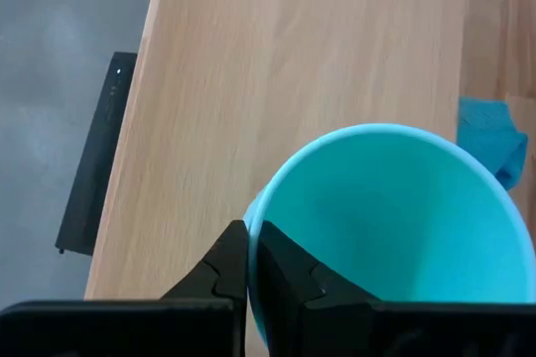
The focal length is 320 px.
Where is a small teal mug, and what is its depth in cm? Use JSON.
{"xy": [381, 197], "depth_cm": 12.6}
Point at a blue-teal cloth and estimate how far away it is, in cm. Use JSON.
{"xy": [489, 138], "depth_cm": 29.2}
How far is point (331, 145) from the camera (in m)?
0.10
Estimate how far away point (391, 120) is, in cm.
19.3
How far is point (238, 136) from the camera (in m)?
0.19
